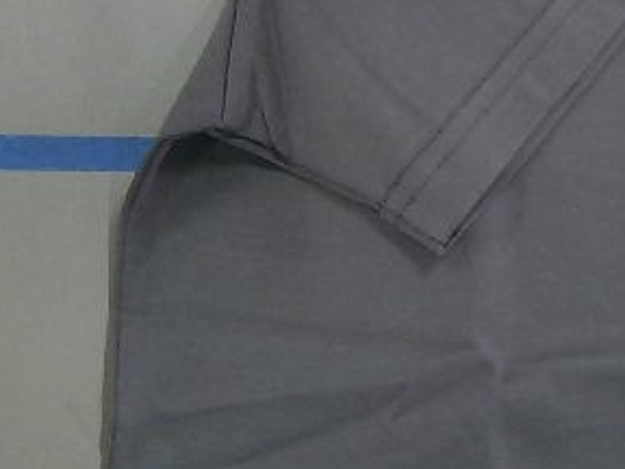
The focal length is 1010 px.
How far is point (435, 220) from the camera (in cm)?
30.2
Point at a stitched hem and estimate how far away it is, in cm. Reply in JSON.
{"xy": [430, 203], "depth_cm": 30.2}
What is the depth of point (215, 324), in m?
0.287
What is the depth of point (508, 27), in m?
0.320
